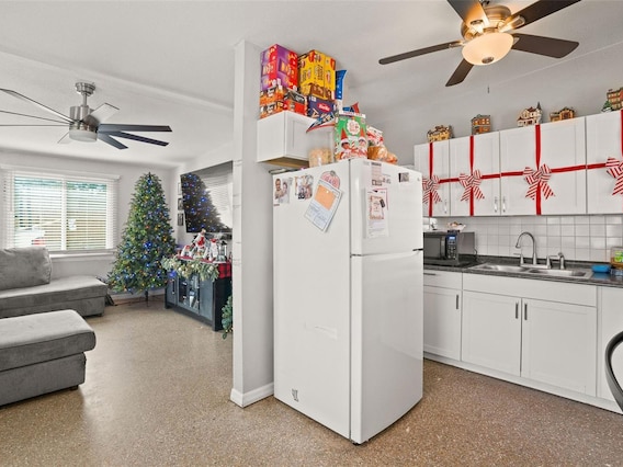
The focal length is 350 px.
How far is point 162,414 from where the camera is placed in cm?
231

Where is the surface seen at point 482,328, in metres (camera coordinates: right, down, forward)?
(1.38, 0.77, 2.82)

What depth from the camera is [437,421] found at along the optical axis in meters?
2.20

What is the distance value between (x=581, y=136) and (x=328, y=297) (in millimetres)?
2303

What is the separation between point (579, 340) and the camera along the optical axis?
93.2 inches

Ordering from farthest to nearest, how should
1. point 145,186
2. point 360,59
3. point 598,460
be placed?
point 145,186 → point 360,59 → point 598,460

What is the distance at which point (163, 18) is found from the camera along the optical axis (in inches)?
85.3

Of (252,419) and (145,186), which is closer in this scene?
(252,419)

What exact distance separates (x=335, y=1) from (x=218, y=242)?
339 cm

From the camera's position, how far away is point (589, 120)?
8.46ft

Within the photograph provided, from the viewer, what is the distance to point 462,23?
2152 mm

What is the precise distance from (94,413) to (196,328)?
80.8 inches

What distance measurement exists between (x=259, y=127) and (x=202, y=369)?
2105 mm

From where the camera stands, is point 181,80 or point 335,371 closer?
point 335,371

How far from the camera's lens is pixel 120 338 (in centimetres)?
398

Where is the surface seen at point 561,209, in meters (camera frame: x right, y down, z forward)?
(1.97, -0.19, 2.74)

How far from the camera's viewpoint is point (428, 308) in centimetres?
314

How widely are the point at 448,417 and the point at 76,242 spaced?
5968mm

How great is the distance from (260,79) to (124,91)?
151 cm

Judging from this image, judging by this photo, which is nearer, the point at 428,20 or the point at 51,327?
the point at 428,20

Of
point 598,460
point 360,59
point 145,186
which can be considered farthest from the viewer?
point 145,186

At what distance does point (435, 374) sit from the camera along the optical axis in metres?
2.89

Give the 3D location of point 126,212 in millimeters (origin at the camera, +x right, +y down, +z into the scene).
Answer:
(-3299, -381, 6273)
